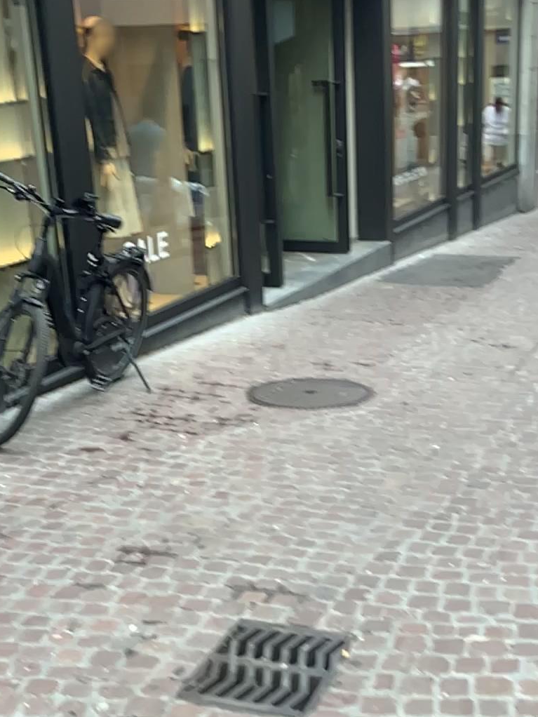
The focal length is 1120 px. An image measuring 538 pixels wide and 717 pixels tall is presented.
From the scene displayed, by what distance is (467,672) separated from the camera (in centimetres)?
308

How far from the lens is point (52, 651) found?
10.8ft

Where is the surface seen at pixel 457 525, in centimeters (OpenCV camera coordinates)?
(71, 62, 416)

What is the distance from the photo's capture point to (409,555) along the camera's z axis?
391 centimetres

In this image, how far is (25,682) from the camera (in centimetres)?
312

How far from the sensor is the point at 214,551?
158 inches

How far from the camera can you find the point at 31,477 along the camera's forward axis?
15.9 feet

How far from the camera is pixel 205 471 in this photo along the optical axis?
482 centimetres

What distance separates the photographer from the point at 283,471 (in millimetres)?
4793

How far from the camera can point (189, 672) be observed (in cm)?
317
